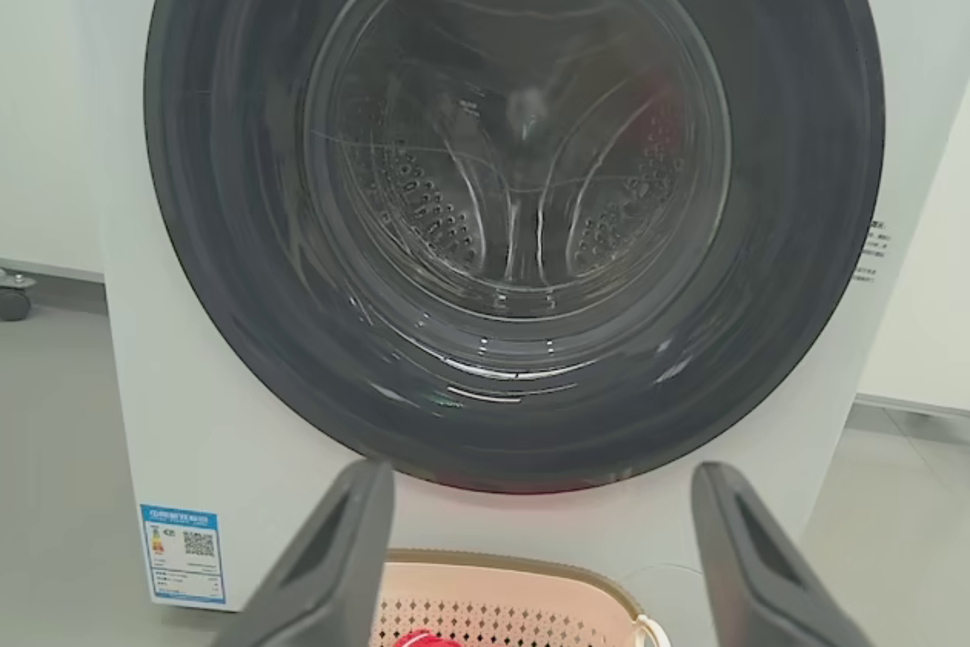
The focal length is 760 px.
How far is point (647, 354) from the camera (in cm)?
52.1
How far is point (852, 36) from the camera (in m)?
0.42
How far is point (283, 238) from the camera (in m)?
0.47
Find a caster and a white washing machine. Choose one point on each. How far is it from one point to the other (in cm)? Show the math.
Caster: at (5, 301), depth ≈ 107.8 cm
White washing machine: at (531, 68), depth ≈ 46.8 cm
Gap in the image plane ≈ 79.7 cm
Depth gap = 107.8 − 46.8 = 61.0 cm
Distance = √(gap in the image plane² + depth gap²) = √(79.7² + 61.0²) = 100.4 cm
